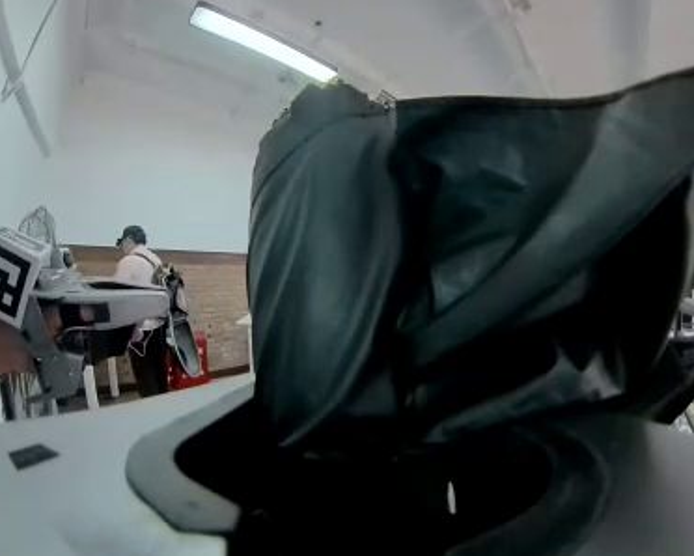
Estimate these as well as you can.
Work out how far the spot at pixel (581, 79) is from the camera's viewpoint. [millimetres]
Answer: Approximately 2108 mm.
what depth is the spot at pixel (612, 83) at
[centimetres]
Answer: Approximately 201.9 cm.
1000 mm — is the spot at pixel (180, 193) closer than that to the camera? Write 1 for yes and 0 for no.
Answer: 0
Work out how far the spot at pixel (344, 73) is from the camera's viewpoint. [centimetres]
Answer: Approximately 212.9 cm.
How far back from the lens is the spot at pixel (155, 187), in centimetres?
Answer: Approximately 212.2 cm.
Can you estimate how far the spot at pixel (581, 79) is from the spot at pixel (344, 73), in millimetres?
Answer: Approximately 2784 mm.
